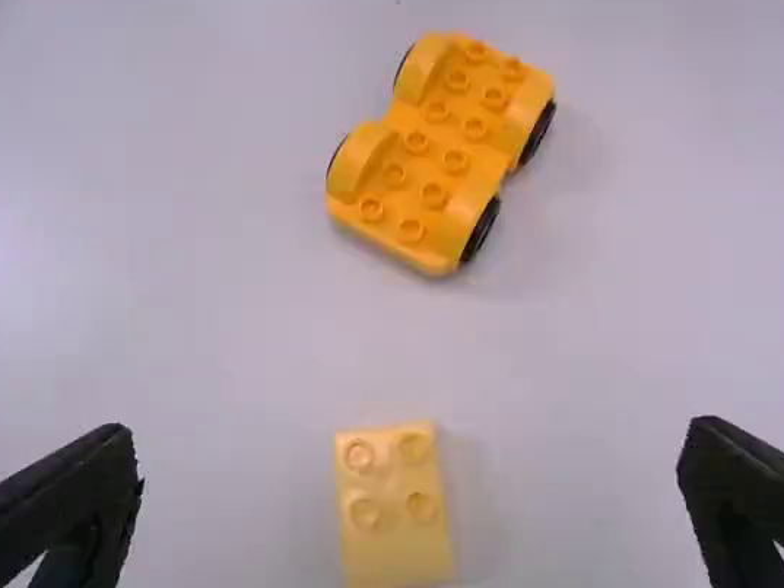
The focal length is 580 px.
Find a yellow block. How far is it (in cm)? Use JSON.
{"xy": [394, 508], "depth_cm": 17.4}
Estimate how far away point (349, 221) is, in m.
0.207
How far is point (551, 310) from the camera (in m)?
0.215
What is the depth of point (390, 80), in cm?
25.1
